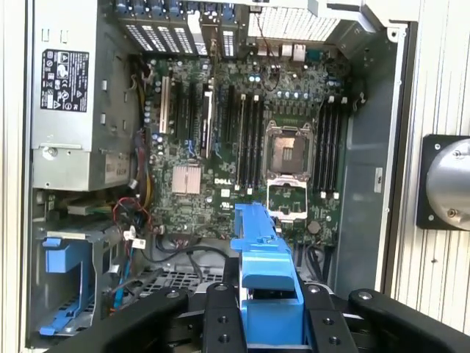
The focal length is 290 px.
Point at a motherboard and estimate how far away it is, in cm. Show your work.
Position in the image: (248, 130)
Edge pixels: (151, 141), (344, 148)
Apparent size = sqrt((344 - 151)^2 + (148 - 141)^2) = 193 px
True size ≈ 30.8 cm
Distance = focal length * true size / apparent size = 290 * 30.8 / 193 = 46.3 cm
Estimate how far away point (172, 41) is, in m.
0.41
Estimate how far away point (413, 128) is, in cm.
49.4
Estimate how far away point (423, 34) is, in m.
0.48
